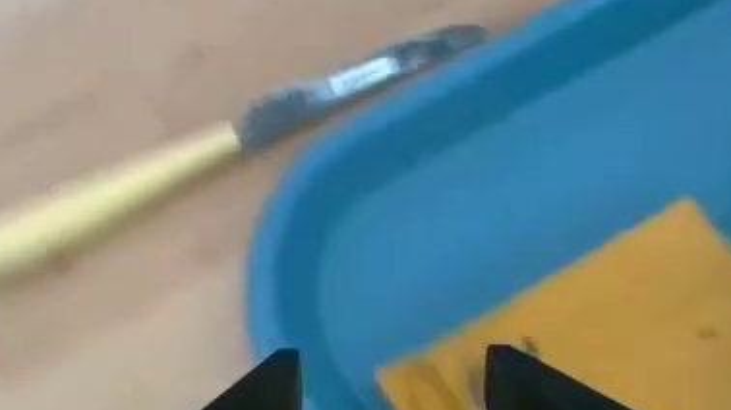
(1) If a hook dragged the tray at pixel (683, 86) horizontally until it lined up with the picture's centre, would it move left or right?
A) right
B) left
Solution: B) left
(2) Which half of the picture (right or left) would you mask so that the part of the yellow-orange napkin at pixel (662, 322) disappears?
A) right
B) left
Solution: A) right
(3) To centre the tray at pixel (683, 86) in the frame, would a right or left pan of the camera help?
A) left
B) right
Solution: B) right
